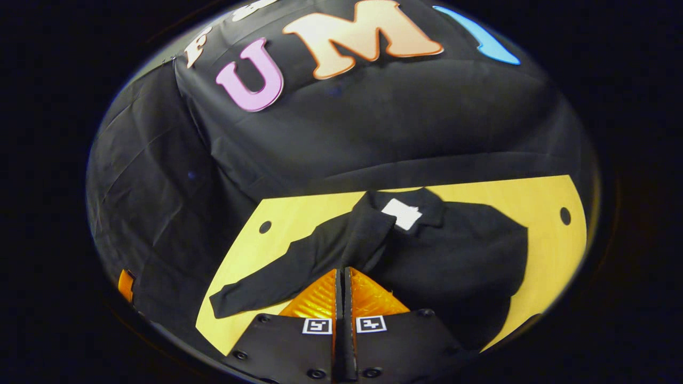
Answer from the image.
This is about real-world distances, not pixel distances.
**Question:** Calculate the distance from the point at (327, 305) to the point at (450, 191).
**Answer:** 39 cm

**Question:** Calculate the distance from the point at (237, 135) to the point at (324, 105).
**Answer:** 42 cm

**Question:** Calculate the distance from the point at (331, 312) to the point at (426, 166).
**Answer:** 57 cm

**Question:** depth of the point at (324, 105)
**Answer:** 44 cm

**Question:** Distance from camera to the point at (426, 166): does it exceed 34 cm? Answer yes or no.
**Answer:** yes

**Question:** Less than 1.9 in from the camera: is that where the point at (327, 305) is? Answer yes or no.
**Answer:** no

